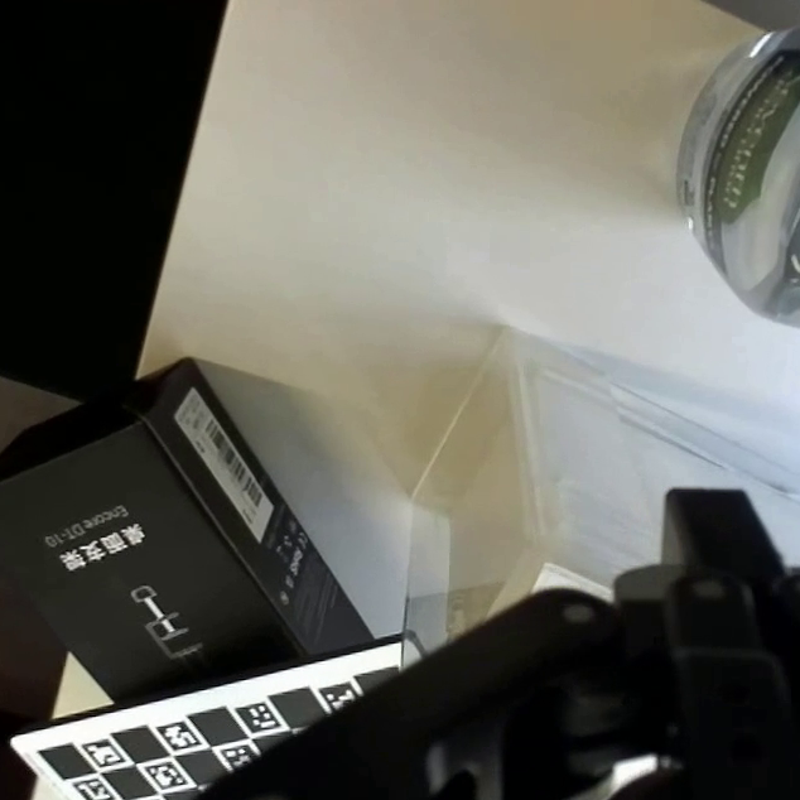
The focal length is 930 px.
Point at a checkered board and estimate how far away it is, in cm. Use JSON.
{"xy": [129, 758], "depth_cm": 40.3}
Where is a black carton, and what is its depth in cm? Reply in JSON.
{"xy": [129, 515], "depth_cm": 35.4}
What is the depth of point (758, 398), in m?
0.423
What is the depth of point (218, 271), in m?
0.381
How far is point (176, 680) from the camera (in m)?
0.391
